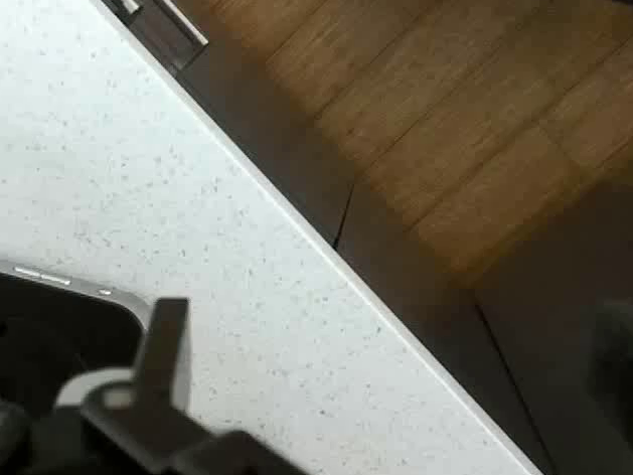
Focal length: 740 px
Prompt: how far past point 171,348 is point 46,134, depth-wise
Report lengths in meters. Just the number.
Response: 0.341

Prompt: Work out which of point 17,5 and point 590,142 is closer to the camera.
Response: point 17,5

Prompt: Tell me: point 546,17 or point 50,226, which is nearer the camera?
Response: point 50,226

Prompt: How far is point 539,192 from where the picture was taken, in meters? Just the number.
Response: 1.358

